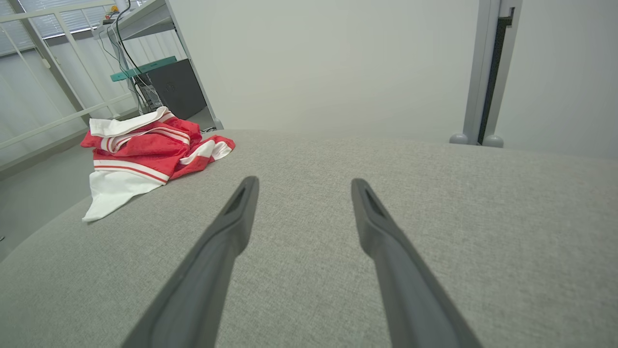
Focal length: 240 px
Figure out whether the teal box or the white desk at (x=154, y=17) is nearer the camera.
The white desk
